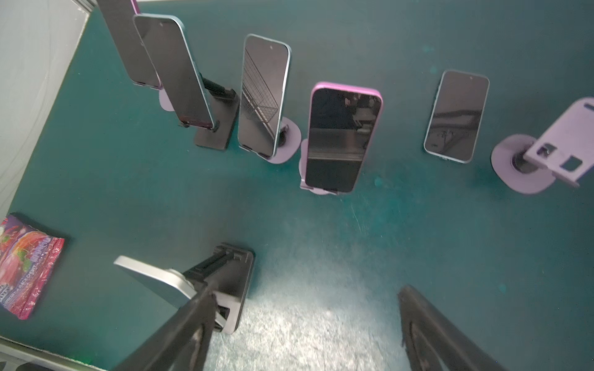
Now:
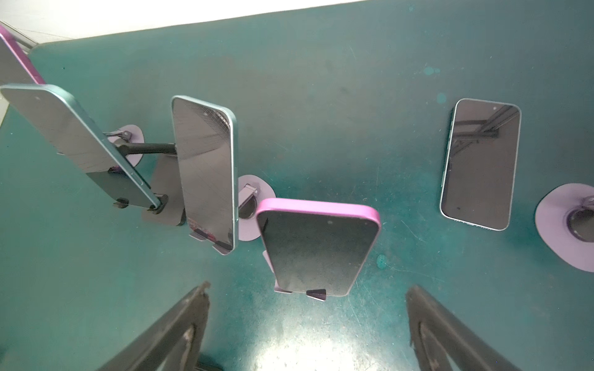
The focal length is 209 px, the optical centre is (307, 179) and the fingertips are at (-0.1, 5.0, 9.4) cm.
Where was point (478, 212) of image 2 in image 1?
[451, 149]
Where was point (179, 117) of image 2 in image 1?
[249, 52]
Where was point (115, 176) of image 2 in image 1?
[191, 95]
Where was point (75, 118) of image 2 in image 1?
[182, 43]
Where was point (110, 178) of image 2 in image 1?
[186, 97]
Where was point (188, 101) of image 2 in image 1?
[259, 38]
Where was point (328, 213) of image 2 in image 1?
[354, 90]
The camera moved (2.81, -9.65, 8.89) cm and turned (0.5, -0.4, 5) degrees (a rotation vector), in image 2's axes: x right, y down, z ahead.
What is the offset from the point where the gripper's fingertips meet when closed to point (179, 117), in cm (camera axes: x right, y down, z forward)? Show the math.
Match in image 1: (249, 52)
Lens distortion: small
Without the rotation = (249, 52) rotated by (-0.5, 0.4, -5) degrees = (240, 60)
Disparity in x = 240 - 179 = 61 px
Pixels from centre = 240 - 307 = -67 px
Depth = (focal length * move right - pixels from centre * move ahead) / disparity = (209 * 2.81 - (-67) * 8.89) / 61 = (587.29 - (-595.63)) / 61 = 1182.92 / 61 = 19.4 cm
Right of the camera ≈ -12.0 cm
Down from the camera ≈ -5.4 cm
From the fingertips = (right, down, depth) - fingertips = (-12.0, -5.4, 19.4) - (-0.1, 5.0, 9.4) = (-11.9, -10.4, 10.0) cm
Between the fingers? no
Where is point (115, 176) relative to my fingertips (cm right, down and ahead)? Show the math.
Match in image 1: (191, 95)
Lens distortion: small
Without the rotation = (191, 95) rotated by (-0.5, 0.4, -5) degrees = (187, 108)
Disparity in x = 187 - 115 = 72 px
Pixels from centre = 187 - 307 = -120 px
Depth = (focal length * move right - pixels from centre * move ahead) / disparity = (209 * 2.81 - (-120) * 8.89) / 72 = (587.29 - (-1066.8)) / 72 = 1654.09 / 72 = 23.0 cm
Right of the camera ≈ -21.3 cm
Down from the camera ≈ -0.3 cm
From the fingertips = (right, down, depth) - fingertips = (-21.3, -0.3, 23.0) - (-0.1, 5.0, 9.4) = (-21.2, -5.3, 13.6) cm
Between the fingers? no
